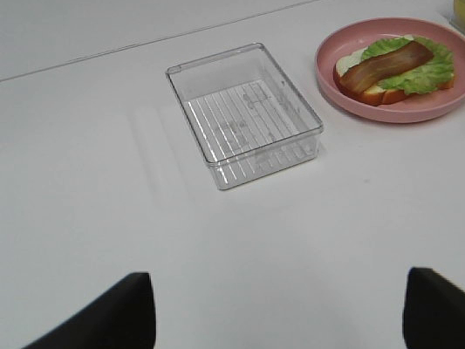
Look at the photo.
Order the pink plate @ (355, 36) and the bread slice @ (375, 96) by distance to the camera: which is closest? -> Looks like the bread slice.
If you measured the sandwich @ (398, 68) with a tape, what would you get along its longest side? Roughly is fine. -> Around 155 mm, longest side.
